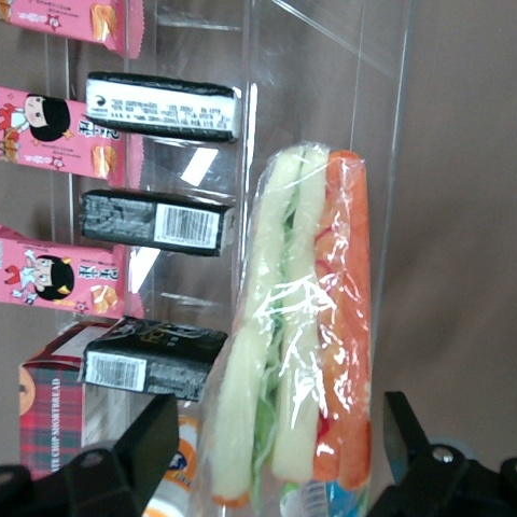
Q: If I want the fingers aimed exactly at the sandwich seen at (299, 323), how do I shift them without going forward? A rough figure will do. Reply in plain English.
A: Approximately 0.01 m right and 0.03 m up.
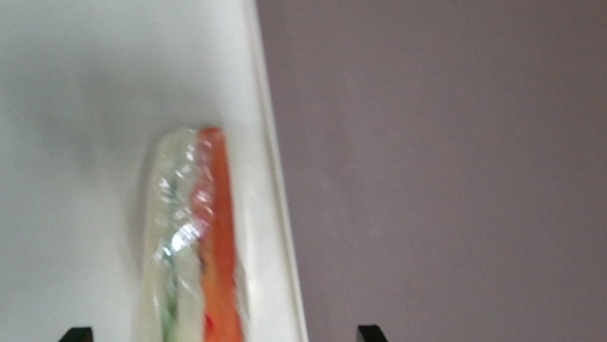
Q: If I want the fingers aimed exactly at the cream-beige tray seen at (21, 107), how do I shift them without going forward? A rough figure will do. Reply in plain English.
A: Approximately 0.14 m left and 0.08 m up.
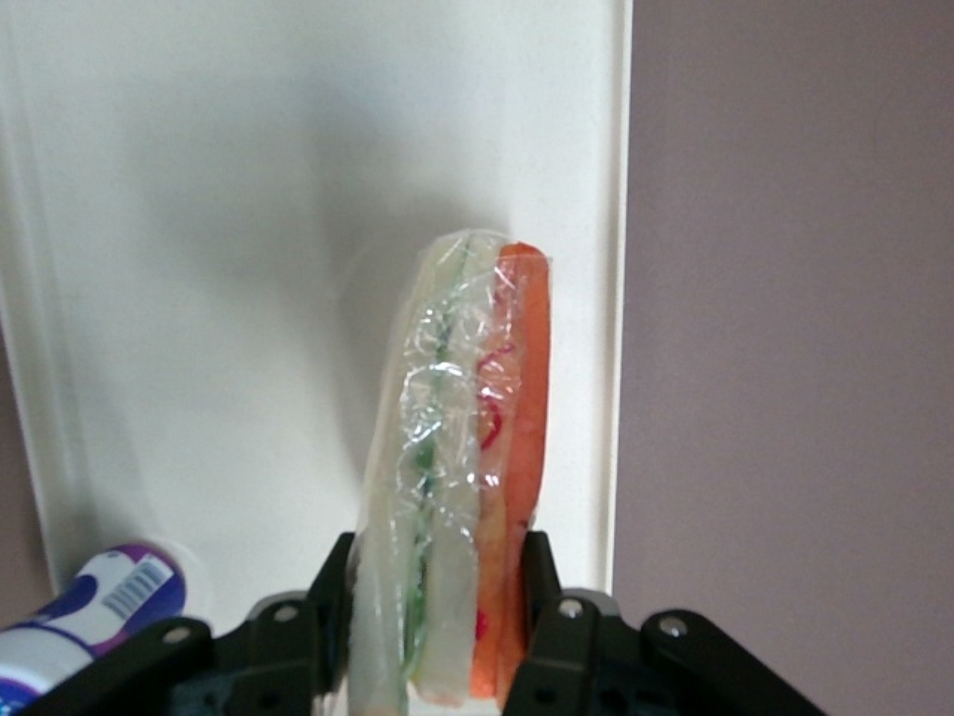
Q: If I want the fingers aimed exactly at the blue-and-white bottle seen at (90, 613), how do I shift them without going forward? A rough figure will do. Reply in plain English.
A: Approximately 0.15 m left and 0.06 m down.
